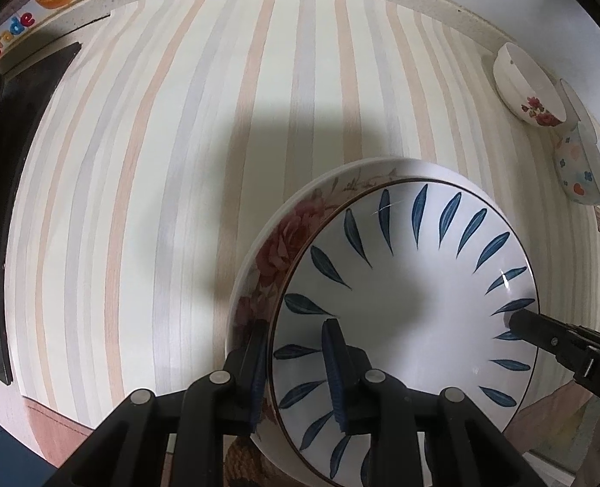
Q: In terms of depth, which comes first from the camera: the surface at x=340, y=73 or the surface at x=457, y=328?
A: the surface at x=457, y=328
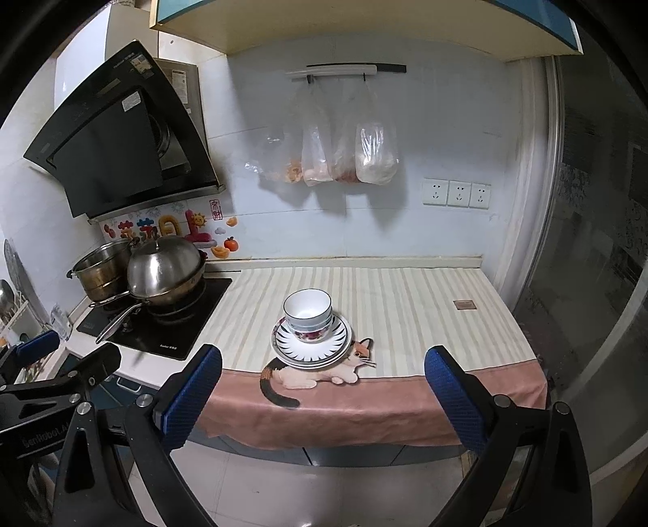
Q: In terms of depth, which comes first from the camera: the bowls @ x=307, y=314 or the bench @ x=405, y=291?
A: the bowls
